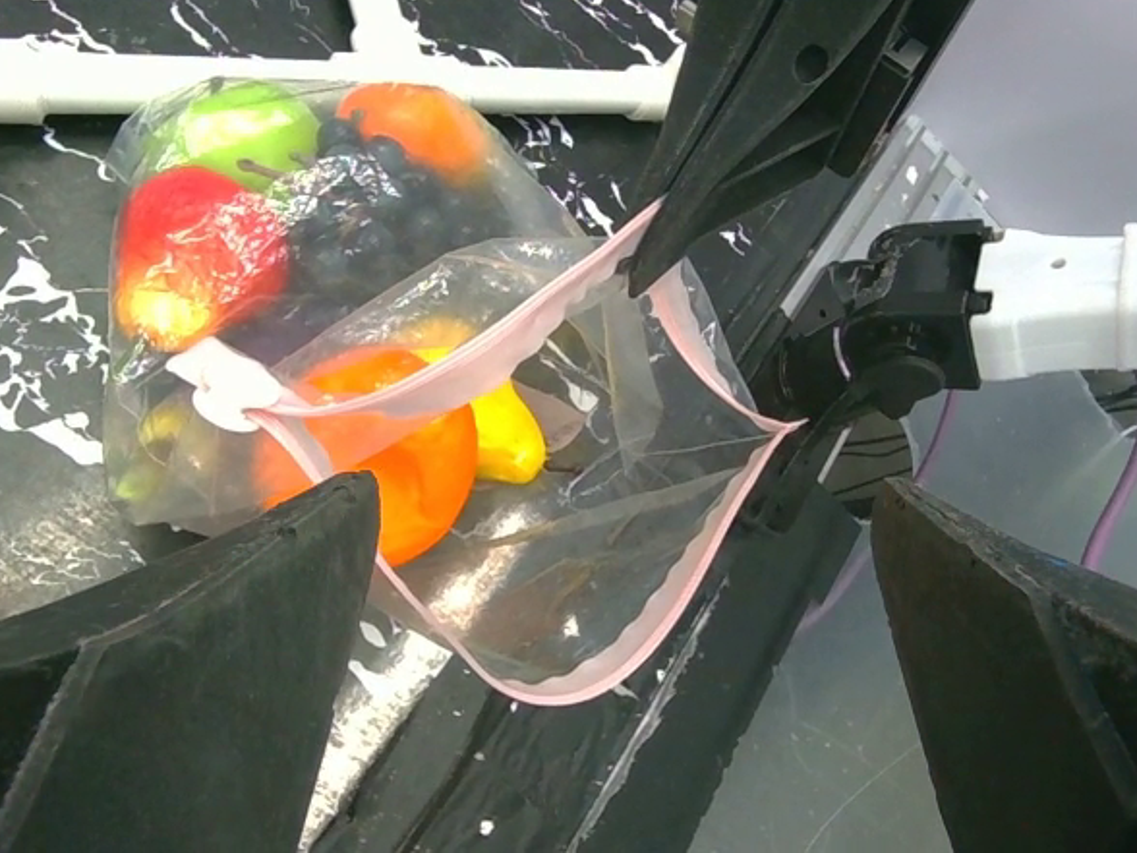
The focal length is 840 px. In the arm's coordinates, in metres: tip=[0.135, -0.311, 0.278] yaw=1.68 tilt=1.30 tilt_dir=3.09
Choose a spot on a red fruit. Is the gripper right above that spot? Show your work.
Red fruit: at (202, 229)
Spot straight below the gripper: (325, 630)
Error right in the picture: about -0.078 m
Error up in the picture: about 0.122 m
Picture right, in the arm's axes = (cos(yaw), sin(yaw)) = (cos(1.68), sin(1.68)) = (-0.109, 0.994)
Picture up, in the arm's axes = (-sin(yaw), cos(yaw)) = (-0.994, -0.109)
Move = error right * picture right + error up * picture up = -0.078 * (-0.109, 0.994) + 0.122 * (-0.994, -0.109) = (-0.113, -0.091) m
Goal = tip + move = (0.135, -0.311) + (-0.113, -0.091) = (0.022, -0.402) m
Distance to move = sqrt((-0.113)^2 + (-0.091)^2) = 0.145 m
Lined up (within 0.02 m)? 0.145 >= 0.02, so no
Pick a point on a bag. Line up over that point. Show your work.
Bag: at (379, 320)
Spot straight below the gripper: (325, 630)
Error right in the picture: about -0.018 m (measured in the arm's xy plane; from this camera angle, the point appears right of the landing spot)
Error up in the picture: about 0.093 m
Picture right, in the arm's axes = (cos(yaw), sin(yaw)) = (cos(1.68), sin(1.68)) = (-0.109, 0.994)
Picture up, in the arm's axes = (-sin(yaw), cos(yaw)) = (-0.994, -0.109)
Move = error right * picture right + error up * picture up = -0.018 * (-0.109, 0.994) + 0.093 * (-0.994, -0.109) = (-0.090, -0.028) m
Goal = tip + move = (0.135, -0.311) + (-0.090, -0.028) = (0.045, -0.339) m
Distance to move = sqrt((-0.090)^2 + (-0.028)^2) = 0.094 m
Already lined up (within 0.02 m)? 0.094 >= 0.02, so no
